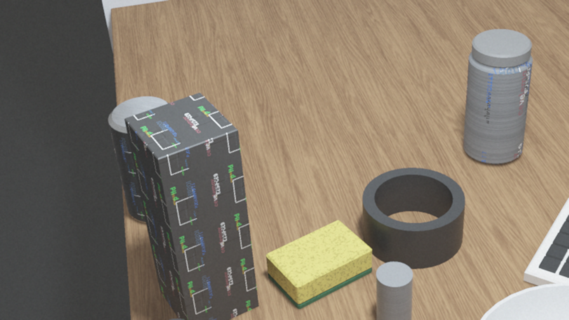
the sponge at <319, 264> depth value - 810 mm
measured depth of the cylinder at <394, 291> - 748 mm
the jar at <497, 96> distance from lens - 909 mm
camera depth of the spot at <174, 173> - 687 mm
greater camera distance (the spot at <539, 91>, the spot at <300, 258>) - the spot at <539, 91>
